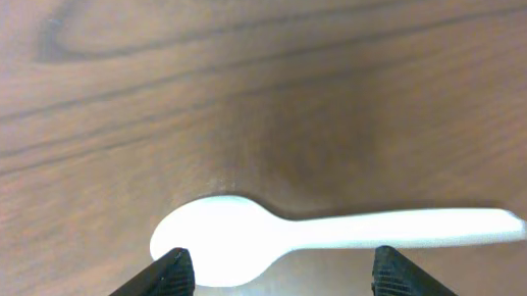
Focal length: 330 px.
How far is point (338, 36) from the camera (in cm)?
16.6
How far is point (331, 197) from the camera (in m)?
0.16
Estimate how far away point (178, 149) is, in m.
0.17
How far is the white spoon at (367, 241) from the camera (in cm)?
15.6
